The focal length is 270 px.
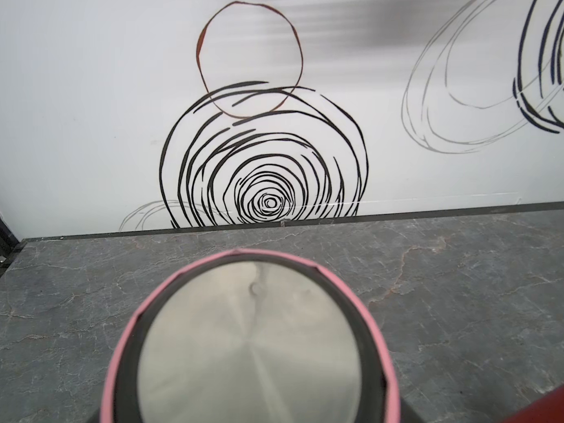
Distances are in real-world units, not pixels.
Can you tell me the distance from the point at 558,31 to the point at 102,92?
53.1cm

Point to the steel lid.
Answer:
[248, 350]

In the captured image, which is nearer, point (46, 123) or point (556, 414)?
point (556, 414)

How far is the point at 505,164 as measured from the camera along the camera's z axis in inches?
17.93

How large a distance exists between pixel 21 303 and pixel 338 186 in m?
0.457

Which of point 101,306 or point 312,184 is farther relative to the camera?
point 312,184

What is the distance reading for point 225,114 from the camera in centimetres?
34.9

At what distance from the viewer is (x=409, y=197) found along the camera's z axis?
0.470 meters

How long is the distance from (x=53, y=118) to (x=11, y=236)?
228 millimetres

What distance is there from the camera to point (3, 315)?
0.292 meters

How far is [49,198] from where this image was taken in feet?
1.243

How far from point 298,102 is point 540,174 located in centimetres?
40.4

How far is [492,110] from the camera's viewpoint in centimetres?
39.9

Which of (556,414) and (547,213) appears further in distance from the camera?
(547,213)

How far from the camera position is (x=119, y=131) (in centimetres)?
34.0

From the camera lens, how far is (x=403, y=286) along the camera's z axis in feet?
1.144

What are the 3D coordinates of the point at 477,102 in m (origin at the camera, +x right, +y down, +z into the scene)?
(0.252, -0.132, 0.390)

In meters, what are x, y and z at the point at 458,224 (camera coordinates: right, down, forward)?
(0.255, 0.019, 0.432)
